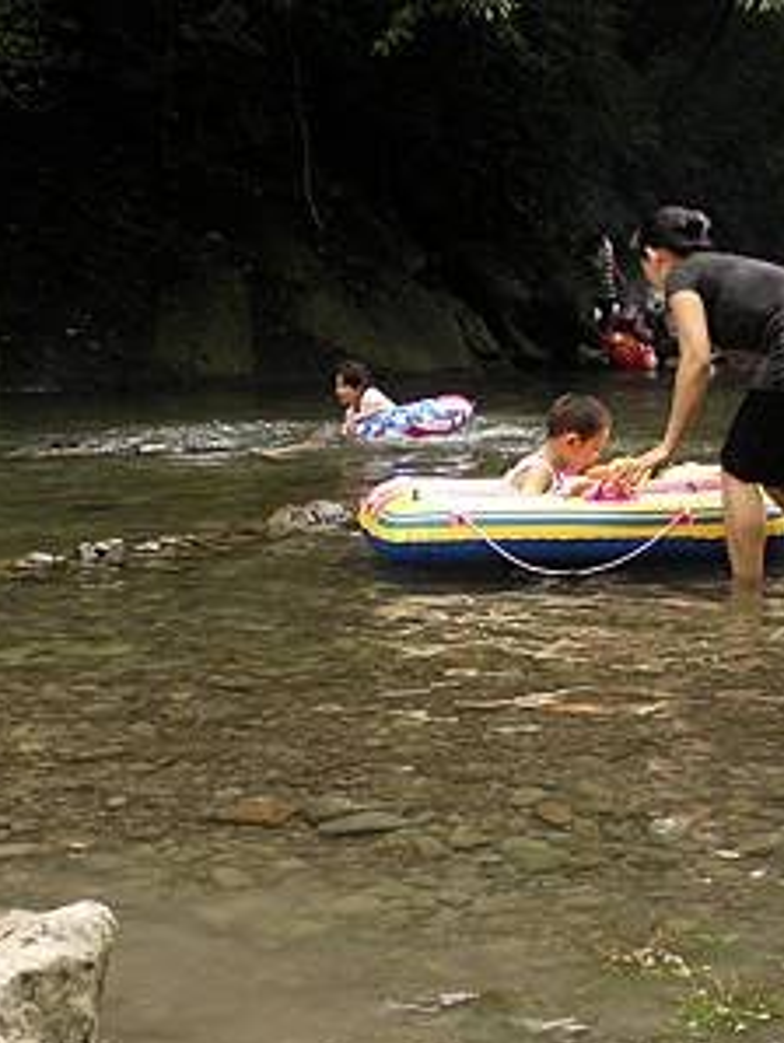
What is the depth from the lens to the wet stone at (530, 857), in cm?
393.8
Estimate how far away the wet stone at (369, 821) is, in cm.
418.4
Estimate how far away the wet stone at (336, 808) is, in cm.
431.6
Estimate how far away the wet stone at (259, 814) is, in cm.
427.3
